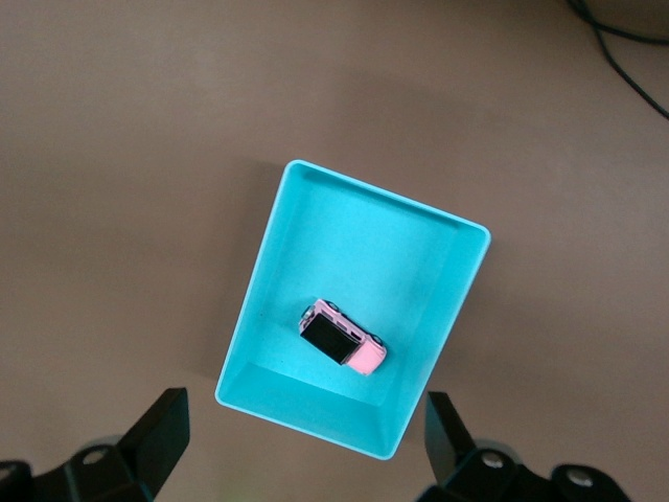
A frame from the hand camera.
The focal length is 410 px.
- How far is point (616, 33) from where the picture was taken? Reply in plain English.
- The z-distance from the camera to point (616, 33) is 47.8 centimetres.
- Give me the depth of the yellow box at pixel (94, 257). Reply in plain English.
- This photo doesn't show any yellow box.
- With point (463, 225) as zero, what's the depth of point (209, 448)? Reply in plain English.
- Subtracting the depth of point (463, 225) from that of point (209, 448) gives 12.7 centimetres.
- The bin at pixel (273, 281) — depth? Reply in plain English.
- The distance between the lens and the bin at pixel (273, 281) is 55.7 centimetres.
